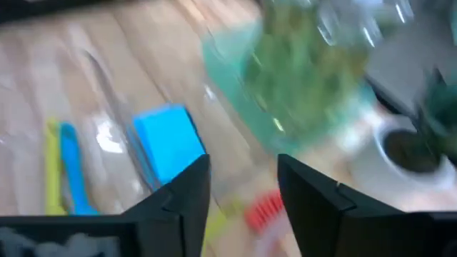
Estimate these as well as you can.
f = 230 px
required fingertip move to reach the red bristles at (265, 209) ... 4.0 cm to the right, 16.1 cm down, 16.3 cm forward
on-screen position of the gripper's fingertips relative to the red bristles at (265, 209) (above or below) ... above
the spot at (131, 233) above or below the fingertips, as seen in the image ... below
